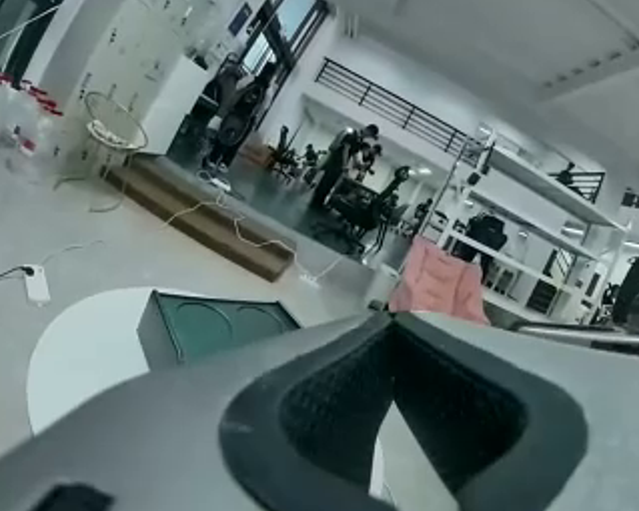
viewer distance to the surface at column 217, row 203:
2.934 metres.
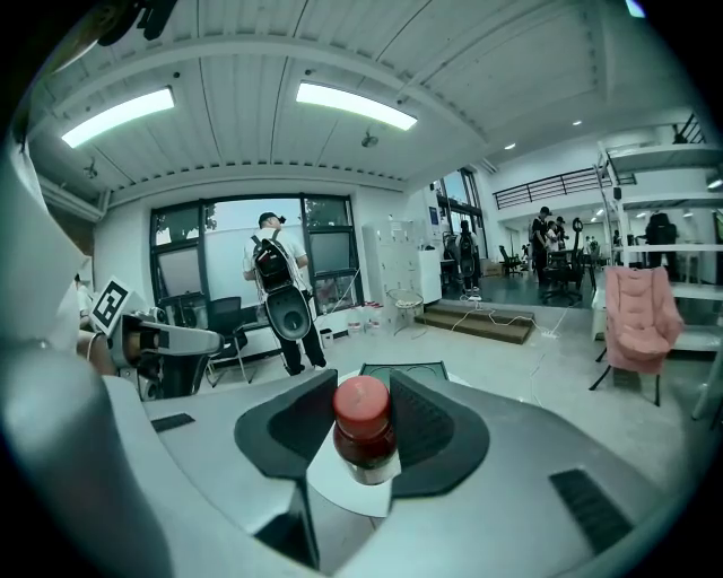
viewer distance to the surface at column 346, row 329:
2.905 metres.
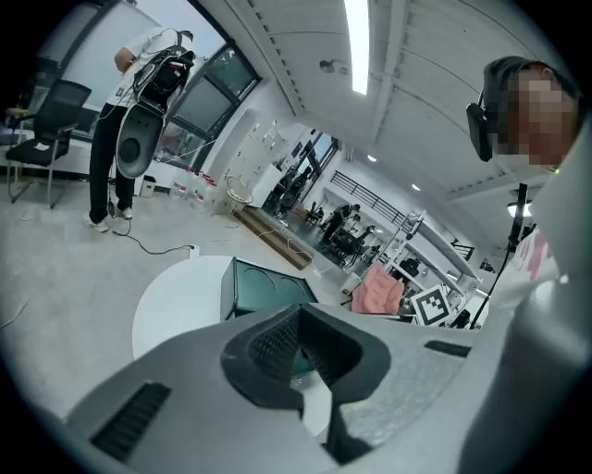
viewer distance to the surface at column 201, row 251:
1.307 metres.
